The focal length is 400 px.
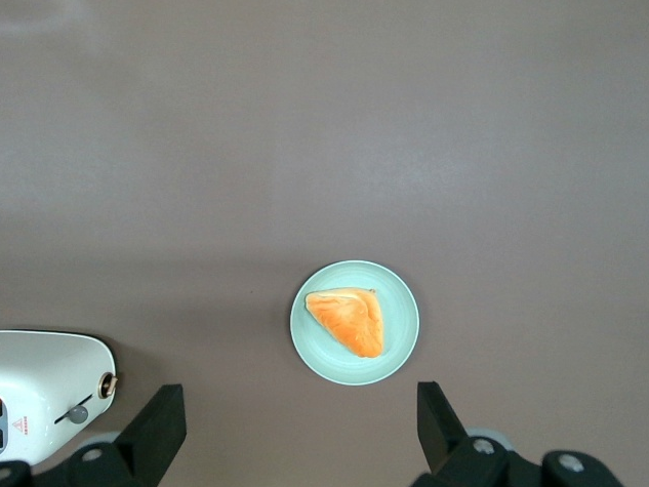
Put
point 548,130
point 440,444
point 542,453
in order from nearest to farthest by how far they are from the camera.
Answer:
point 440,444 → point 548,130 → point 542,453

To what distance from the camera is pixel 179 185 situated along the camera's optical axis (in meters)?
0.618

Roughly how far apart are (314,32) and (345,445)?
659 millimetres

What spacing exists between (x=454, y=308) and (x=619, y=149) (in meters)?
0.354

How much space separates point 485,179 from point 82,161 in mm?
629

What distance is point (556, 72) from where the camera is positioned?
1.944 feet

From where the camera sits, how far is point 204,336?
640 millimetres

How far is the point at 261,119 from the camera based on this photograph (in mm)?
607

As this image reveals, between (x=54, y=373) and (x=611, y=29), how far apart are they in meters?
0.935

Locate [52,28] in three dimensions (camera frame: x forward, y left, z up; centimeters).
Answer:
(60.2, 41.3, 32.8)

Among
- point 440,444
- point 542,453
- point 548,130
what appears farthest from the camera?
point 542,453

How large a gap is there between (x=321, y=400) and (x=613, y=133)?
62.3 centimetres

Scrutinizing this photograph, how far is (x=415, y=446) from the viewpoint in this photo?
2.129 feet

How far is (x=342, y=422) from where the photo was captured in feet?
2.126

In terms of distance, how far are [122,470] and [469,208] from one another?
60.1cm

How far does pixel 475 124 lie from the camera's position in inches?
23.68

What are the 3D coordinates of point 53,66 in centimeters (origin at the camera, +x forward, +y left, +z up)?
(60.6, 41.5, 27.2)

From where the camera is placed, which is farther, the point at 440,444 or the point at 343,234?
the point at 343,234

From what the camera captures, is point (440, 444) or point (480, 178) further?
point (480, 178)

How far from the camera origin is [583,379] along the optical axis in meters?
0.634

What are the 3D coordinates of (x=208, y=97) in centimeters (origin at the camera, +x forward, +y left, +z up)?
(60.5, 17.7, 22.3)

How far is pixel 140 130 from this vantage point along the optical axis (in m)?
0.612
